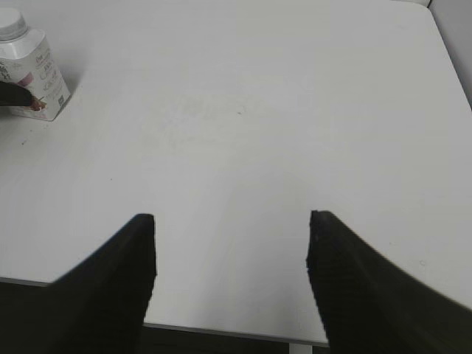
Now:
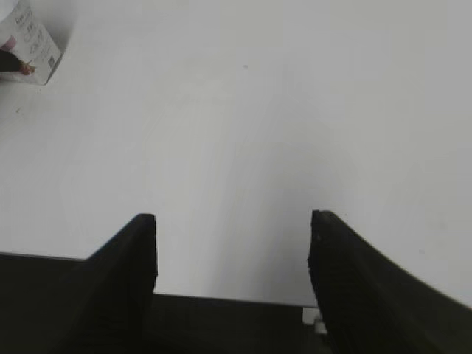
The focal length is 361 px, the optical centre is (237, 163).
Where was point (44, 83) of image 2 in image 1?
[52, 120]
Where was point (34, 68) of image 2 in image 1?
[45, 104]
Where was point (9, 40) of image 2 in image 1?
[27, 76]
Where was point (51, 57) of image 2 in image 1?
[62, 96]
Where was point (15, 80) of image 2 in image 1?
[25, 115]
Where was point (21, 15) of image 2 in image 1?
[41, 55]
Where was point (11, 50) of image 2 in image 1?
[26, 86]
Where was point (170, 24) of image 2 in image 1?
[173, 76]
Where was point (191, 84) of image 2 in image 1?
[189, 127]
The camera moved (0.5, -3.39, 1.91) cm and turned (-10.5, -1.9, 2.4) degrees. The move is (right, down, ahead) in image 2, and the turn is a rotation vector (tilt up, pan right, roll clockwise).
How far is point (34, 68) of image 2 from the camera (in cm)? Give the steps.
Match in image 1: (45, 104)
Lens distortion: small
With the camera's turn undone = (45, 104) rotated by (10.5, 1.9, -2.4) degrees = (48, 43)
Shift in y = 43 − 68 = -25 px
Pixels from centre = 43 − 163 = -120 px
Depth = (focal length × move down − pixels from centre × move ahead) / shift = (361 × (-3.39) − (-120) × 1.91) / (-25) = (-1223.79 − (-229.2)) / (-25) = -994.59 / (-25) = 39.8 cm
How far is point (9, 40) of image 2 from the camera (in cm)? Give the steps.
Match in image 1: (27, 76)
Lens distortion: small
With the camera's turn undone = (27, 76) rotated by (10.5, 1.9, -2.4) degrees = (26, 14)
Shift in y = 14 − 40 = -26 px
Pixels from centre = 14 − 163 = -149 px
Depth = (focal length × move down − pixels from centre × move ahead) / shift = (361 × (-3.39) − (-149) × 1.91) / (-26) = (-1223.79 − (-284.59)) / (-26) = -939.2 / (-26) = 36.1 cm
